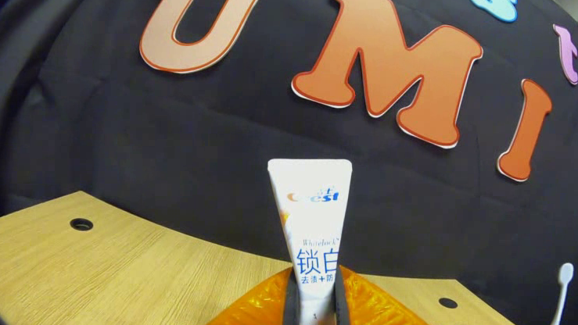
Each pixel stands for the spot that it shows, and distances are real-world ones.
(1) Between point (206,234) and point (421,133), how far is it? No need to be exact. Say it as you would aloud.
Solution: Fifty-three centimetres
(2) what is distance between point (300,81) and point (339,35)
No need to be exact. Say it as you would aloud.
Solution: Thirteen centimetres
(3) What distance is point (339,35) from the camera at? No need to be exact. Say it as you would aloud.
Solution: Forty-two centimetres
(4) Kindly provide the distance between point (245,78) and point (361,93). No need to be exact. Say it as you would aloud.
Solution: Twenty-three centimetres
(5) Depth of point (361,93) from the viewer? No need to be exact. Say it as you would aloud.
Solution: Forty-five centimetres
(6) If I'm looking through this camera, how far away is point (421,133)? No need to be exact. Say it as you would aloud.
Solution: Forty-five centimetres
